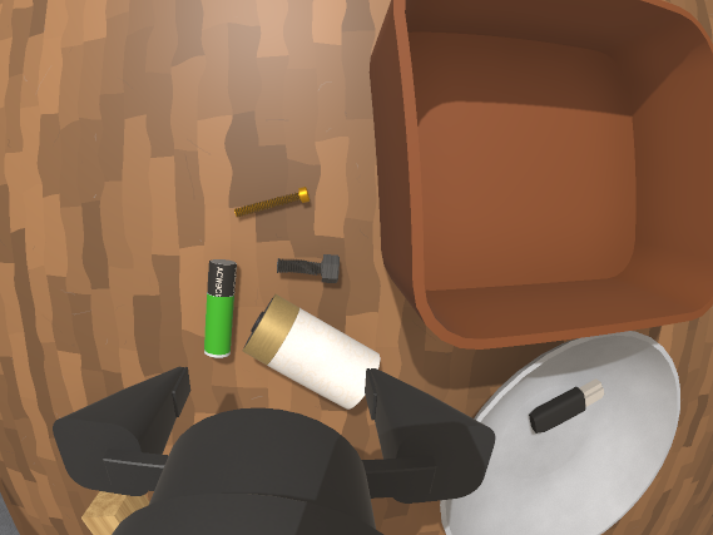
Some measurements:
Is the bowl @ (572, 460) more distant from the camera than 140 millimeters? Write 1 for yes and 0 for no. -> 1
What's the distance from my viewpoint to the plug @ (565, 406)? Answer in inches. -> 9
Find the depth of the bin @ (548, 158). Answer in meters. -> 0.21
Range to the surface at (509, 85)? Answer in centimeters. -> 20
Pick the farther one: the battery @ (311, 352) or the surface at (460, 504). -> surface at (460, 504)
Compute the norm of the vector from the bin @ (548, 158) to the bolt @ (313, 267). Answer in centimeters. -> 14
